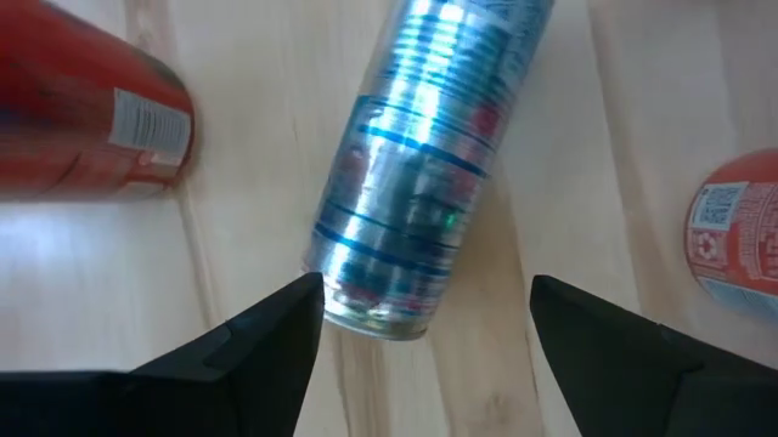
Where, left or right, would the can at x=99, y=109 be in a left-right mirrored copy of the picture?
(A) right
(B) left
(A) right
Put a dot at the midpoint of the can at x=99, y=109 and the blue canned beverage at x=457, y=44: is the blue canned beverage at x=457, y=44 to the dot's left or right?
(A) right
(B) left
(A) right
